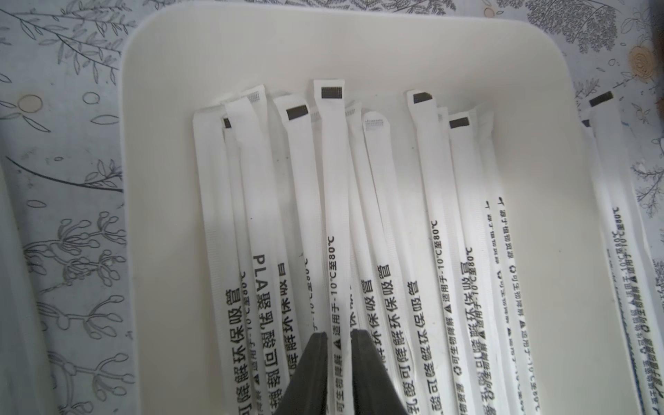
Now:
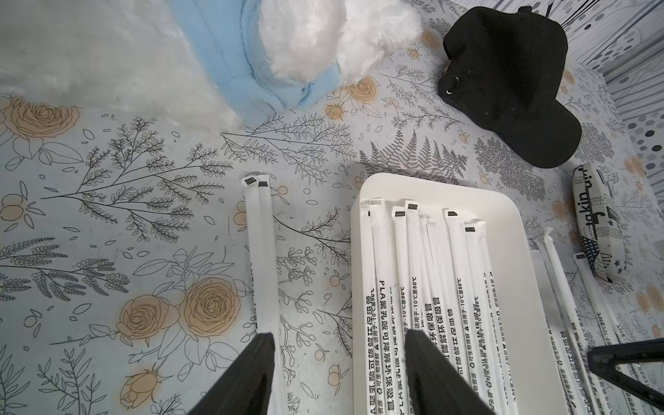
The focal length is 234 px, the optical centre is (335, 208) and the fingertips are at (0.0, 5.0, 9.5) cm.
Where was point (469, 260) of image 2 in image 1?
[457, 183]
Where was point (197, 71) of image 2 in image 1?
out of view
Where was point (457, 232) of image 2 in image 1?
[432, 133]
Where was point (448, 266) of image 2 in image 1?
[411, 202]
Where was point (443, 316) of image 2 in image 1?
[397, 298]
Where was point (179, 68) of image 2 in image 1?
out of view
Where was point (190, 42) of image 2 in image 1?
out of view
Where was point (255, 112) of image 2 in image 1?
out of view
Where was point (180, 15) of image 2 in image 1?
out of view
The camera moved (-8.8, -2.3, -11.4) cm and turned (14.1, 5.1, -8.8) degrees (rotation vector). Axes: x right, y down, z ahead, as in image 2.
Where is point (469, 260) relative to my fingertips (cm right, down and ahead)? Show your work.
Same point in image 1: (457, 183)
Lens distortion: small
Without the rotation = (457, 183) rotated by (-14.1, -5.1, 8.8) degrees = (431, 258)
Disparity in x = 431 - 469 = -38 px
Pixels from centre = 431 - 335 = 96 px
Depth = (focal length · move right - pixels from centre · move ahead) / disparity = (234 · (-8.8) - 96 · (-11.4)) / (-38) = (-2059.2 - (-1094.4)) / (-38) = -964.8 / (-38) = 25.4 cm
Right of the camera ≈ 14.5 cm
Down from the camera ≈ 5.3 cm
Offset = (right, down, depth) - fingertips = (14.5, 5.3, 25.4) - (0.0, 5.0, 9.5) = (14.5, 0.3, 15.9) cm
Would closing now pinch that exact spot? no
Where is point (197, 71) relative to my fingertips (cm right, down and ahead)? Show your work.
Same point in image 1: out of view, so can't triangulate
Estimated depth ≈ 13.8 cm
Right of the camera ≈ -8.2 cm
Down from the camera ≈ -7.6 cm
Offset = (right, down, depth) - fingertips = (-8.2, -7.6, 13.8) - (0.0, 5.0, 9.5) = (-8.2, -12.6, 4.3) cm
Would closing now pinch that exact spot? no
